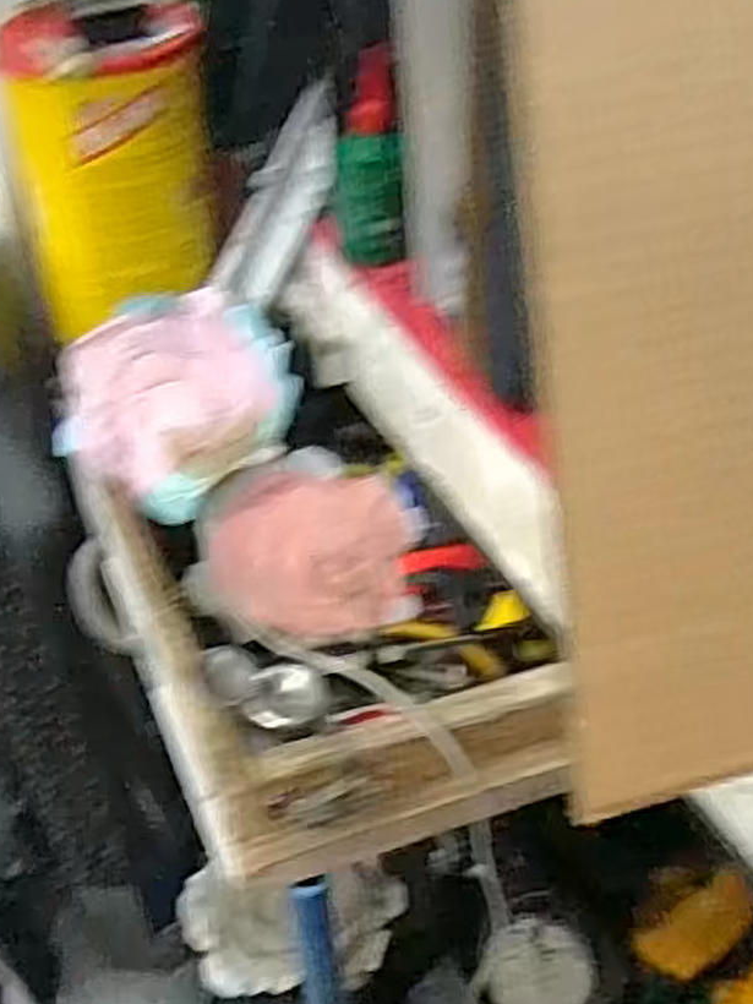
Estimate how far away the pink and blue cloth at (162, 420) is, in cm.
64.7
